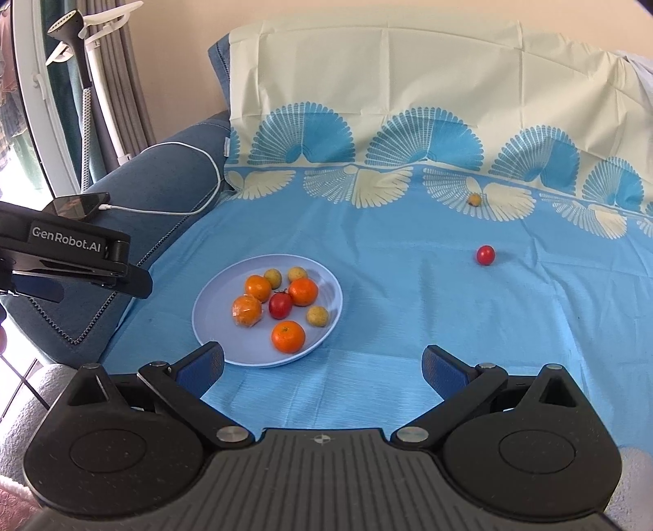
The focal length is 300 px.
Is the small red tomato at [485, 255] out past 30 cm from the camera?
Yes.
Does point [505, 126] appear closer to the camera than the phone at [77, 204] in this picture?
No.
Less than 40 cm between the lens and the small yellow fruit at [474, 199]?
No.
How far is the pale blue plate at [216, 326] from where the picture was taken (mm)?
371 mm.
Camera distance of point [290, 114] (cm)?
64.1 cm.
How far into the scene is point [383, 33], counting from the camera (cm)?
50.9 cm.
